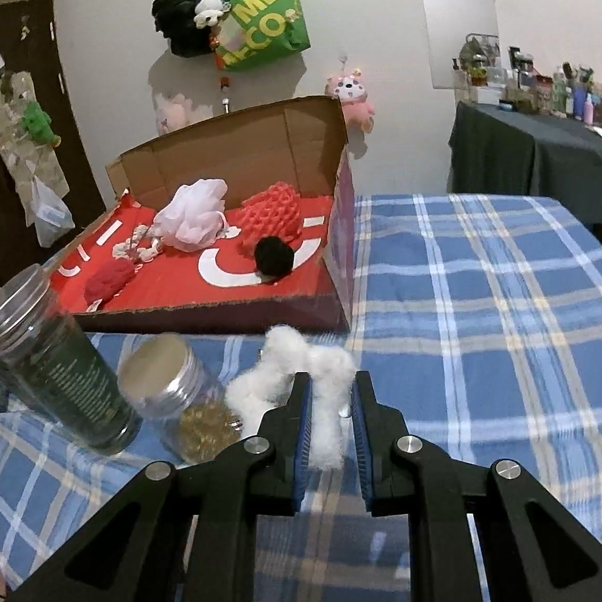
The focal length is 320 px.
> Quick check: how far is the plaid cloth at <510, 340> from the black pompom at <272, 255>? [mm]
202 millimeters
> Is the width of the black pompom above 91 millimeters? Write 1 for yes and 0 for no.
0
